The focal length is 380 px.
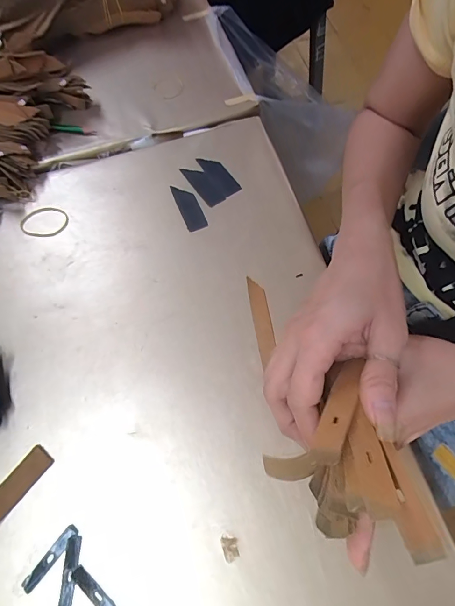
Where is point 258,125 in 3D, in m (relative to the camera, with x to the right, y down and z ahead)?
(0.039, -0.220, 0.466)

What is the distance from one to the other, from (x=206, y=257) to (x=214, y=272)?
2.0 cm

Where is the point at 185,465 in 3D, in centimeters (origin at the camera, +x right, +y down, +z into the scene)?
(-3.6, 13.9, 32.3)

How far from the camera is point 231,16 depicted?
593mm

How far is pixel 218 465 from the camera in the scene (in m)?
0.323

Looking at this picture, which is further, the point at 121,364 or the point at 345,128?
the point at 345,128

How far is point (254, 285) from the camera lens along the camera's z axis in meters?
0.384

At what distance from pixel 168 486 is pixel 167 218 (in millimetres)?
272

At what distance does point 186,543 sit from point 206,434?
0.084 m

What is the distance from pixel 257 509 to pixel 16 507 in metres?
0.202

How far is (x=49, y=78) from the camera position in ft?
1.474

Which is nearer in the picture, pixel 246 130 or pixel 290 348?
pixel 290 348

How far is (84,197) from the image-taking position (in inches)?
17.17

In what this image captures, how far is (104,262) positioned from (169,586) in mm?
300

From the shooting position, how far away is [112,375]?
355 millimetres

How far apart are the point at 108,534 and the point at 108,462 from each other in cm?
5.5

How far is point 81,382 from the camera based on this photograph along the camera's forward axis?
354 mm

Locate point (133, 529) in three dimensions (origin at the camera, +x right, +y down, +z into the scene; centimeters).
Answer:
(-7.7, 18.7, 31.0)

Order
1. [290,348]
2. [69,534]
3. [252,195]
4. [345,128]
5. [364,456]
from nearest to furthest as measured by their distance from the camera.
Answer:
[364,456], [290,348], [69,534], [252,195], [345,128]

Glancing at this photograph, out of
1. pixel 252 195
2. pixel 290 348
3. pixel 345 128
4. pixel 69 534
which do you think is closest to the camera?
pixel 290 348

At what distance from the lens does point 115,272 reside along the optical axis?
0.398 metres

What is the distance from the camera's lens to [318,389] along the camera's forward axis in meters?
0.225

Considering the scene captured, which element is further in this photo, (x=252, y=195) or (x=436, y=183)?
(x=252, y=195)
